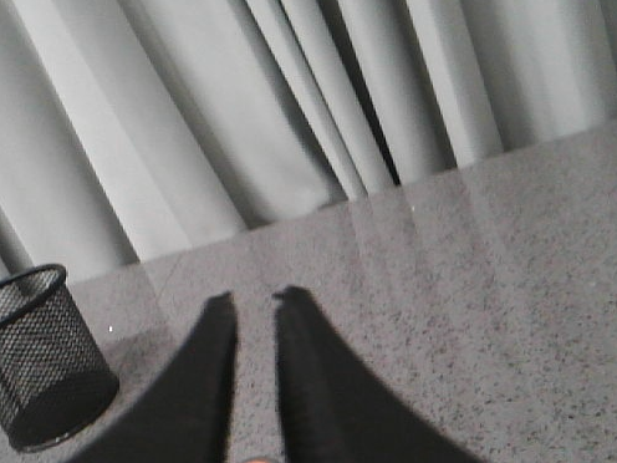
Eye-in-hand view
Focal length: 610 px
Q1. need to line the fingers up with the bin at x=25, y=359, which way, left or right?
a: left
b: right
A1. a

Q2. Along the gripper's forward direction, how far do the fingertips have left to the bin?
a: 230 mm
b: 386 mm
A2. a

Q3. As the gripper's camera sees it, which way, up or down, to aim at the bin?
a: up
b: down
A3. b

